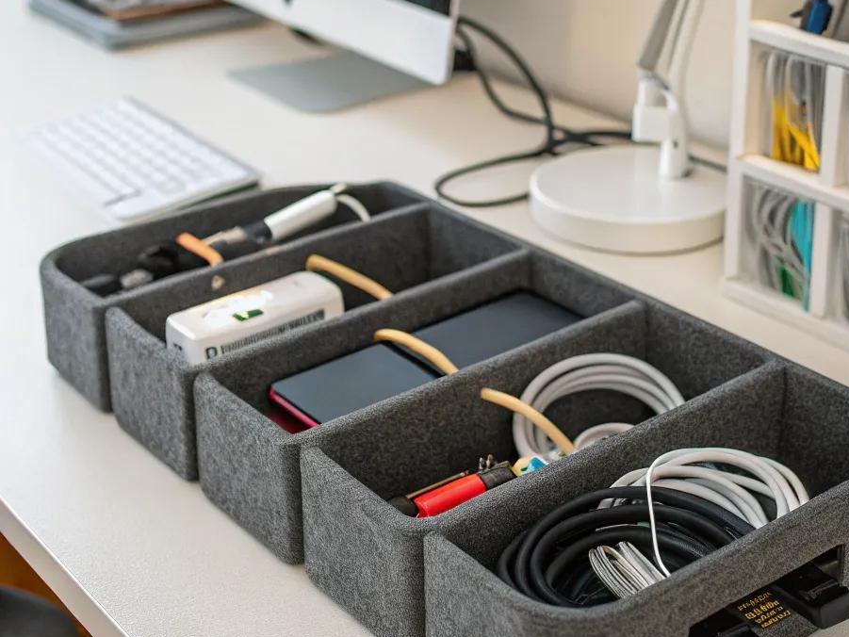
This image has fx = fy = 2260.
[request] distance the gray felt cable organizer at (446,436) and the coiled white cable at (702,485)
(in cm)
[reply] That's roughly 15.3 centimetres.
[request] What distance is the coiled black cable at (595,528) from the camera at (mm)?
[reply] The coiled black cable at (595,528) sits about 1223 millimetres away.
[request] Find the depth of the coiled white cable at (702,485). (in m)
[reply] It's 1.279 metres away.
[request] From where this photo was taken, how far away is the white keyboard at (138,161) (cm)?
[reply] Somewhere near 174.9 centimetres.
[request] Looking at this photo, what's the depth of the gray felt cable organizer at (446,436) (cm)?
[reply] Close to 131.9 centimetres.
